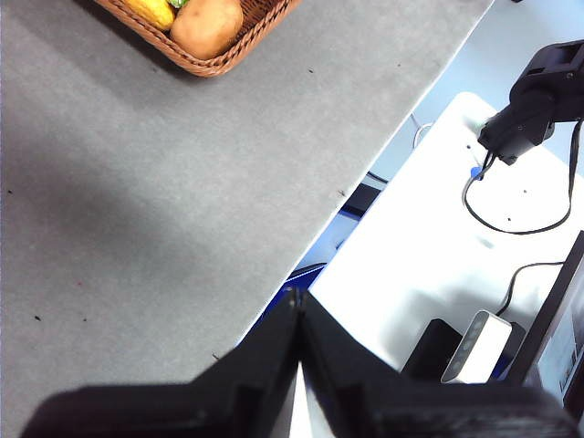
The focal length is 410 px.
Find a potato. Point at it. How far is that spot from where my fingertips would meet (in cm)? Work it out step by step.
Where the fingertips would meet: at (298, 303), depth ≈ 13.3 cm
Potato: at (207, 25), depth ≈ 44.3 cm
Ahead = object depth − fingertip depth = 44.3 − 13.3 = 31.0 cm
Right of the fingertips ≈ -9.7 cm
Down from the fingertips ≈ -23.4 cm
Total distance = √(ahead² + right² + down²) = √(31.0² + (-9.7)² + (-23.4)²) = 40.0 cm
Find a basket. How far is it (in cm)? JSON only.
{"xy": [258, 26], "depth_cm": 44.6}
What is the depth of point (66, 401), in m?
0.055
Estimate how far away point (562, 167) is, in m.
0.556
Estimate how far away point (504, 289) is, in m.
0.484
